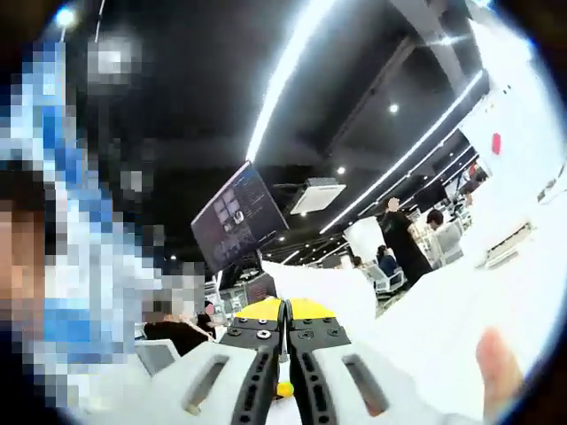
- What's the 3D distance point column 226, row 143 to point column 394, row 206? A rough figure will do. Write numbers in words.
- two hundred thirty-three centimetres
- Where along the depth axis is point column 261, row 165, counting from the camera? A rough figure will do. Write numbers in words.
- two hundred eighty centimetres
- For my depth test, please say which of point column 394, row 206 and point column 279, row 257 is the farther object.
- point column 279, row 257
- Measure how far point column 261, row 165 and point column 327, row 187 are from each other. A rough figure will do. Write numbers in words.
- one hundred twenty-seven centimetres
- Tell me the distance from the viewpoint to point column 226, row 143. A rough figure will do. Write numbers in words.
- two hundred twenty-four centimetres
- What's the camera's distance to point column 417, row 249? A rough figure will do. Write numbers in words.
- one hundred seventy-seven centimetres
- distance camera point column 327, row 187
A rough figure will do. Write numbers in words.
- three hundred thirty-one centimetres
